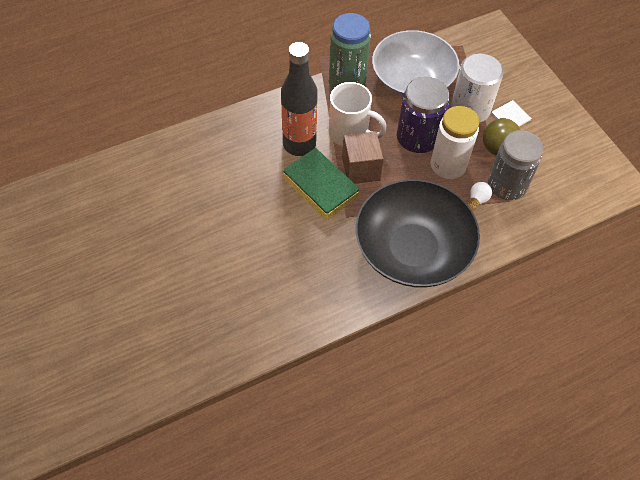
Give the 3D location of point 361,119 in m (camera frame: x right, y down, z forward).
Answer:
(0.071, -0.206, 1.279)

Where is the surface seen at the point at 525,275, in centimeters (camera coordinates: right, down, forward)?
(62.1, 10.7, 226.4)

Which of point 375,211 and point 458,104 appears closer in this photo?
point 375,211

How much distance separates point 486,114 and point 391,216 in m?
0.279

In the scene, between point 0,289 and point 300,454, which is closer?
point 0,289

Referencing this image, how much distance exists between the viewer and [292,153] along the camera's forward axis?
1.324m

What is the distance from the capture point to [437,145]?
125.5 centimetres

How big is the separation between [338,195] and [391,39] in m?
0.365

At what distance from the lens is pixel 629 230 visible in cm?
235.2

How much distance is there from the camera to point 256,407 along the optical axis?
2042mm

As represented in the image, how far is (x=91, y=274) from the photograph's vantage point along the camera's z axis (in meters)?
1.200

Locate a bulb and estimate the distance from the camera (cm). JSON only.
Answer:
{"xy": [479, 194], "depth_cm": 125.5}

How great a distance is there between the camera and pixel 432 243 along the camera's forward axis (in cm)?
123.6

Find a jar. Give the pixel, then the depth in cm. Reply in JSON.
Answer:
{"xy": [515, 165], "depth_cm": 120.4}

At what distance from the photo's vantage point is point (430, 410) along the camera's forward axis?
80.59 inches

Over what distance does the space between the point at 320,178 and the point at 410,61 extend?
34.0cm

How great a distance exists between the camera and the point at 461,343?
2148 millimetres

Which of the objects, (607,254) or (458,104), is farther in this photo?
(607,254)

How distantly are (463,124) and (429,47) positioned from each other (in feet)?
0.959
